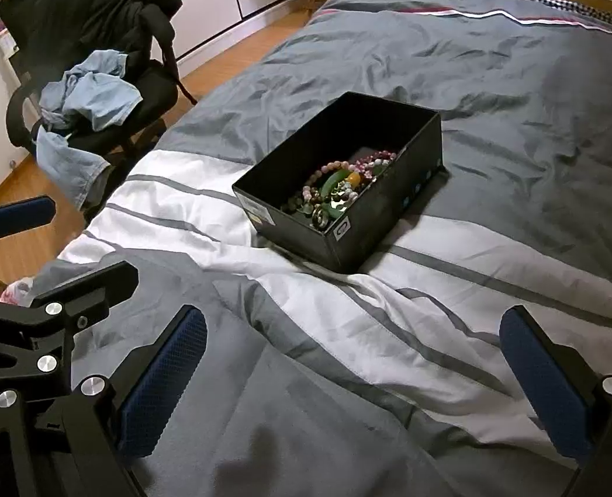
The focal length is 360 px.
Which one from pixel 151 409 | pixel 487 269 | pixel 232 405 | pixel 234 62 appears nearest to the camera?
pixel 151 409

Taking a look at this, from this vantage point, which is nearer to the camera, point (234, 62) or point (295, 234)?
point (295, 234)

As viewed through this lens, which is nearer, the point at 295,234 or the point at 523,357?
the point at 523,357

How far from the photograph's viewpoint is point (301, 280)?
280mm

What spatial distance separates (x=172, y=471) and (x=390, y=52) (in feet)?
1.82

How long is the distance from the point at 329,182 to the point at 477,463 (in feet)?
0.96

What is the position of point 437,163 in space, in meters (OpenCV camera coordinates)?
(0.131, -0.084, 0.338)

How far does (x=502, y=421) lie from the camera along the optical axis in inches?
7.83

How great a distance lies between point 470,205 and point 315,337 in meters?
0.19

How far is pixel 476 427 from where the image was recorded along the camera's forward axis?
0.662ft

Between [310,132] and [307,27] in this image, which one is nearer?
[310,132]

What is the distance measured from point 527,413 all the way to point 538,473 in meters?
0.05

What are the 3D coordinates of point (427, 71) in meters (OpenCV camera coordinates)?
(0.164, -0.243, 0.435)

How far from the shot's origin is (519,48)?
42.4 cm

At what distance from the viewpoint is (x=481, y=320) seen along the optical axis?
251 millimetres

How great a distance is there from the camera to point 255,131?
0.42m

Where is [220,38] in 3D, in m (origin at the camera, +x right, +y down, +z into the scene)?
(-0.589, -1.311, 1.991)

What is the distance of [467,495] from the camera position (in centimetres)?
17.7

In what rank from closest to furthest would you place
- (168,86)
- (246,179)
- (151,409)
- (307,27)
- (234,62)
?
(151,409)
(246,179)
(307,27)
(168,86)
(234,62)

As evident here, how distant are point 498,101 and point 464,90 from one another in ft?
0.15

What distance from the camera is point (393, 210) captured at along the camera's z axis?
12.16 inches

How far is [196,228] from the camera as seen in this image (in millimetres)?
362

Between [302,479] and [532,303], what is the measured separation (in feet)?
0.74
